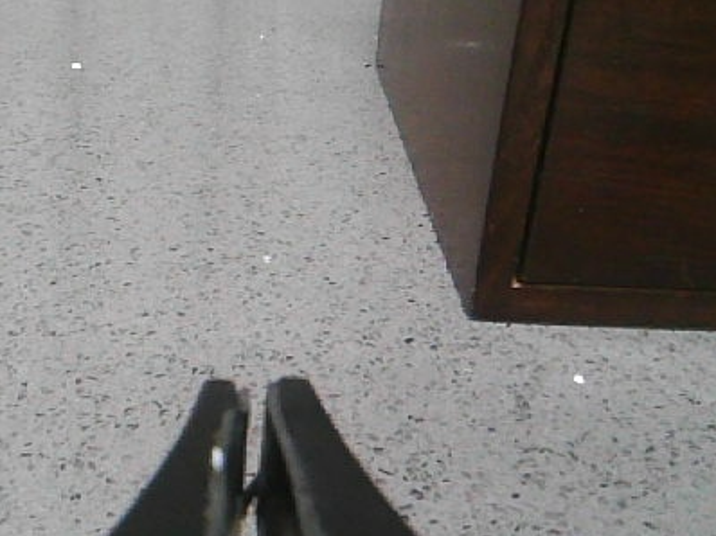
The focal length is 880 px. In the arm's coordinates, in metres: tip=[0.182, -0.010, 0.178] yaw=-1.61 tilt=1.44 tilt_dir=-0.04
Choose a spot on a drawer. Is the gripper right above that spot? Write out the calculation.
Drawer: at (686, 171)
Where the gripper would land: below the image
Gap right in the image ≈ 0.122 m
Gap up in the image ≈ 0.135 m
Image right, in the arm's axes = (cos(yaw), sin(yaw)) = (cos(-1.61), sin(-1.61)) = (-0.039, -0.999)
Image up, in the arm's axes = (-sin(yaw), cos(yaw)) = (0.999, -0.039)
Move = gap right × image right + gap up × image up = 0.122 × (-0.039, -0.999) + 0.135 × (0.999, -0.039) = (0.130, -0.127) m
Goal = tip + move = (0.182, -0.010) + (0.130, -0.127) = (0.312, -0.137) m
Length of the move = √(0.130² + (-0.127)²) = 0.182 m
Lined up (within 0.02 m)? 0.182 ≥ 0.02, so no
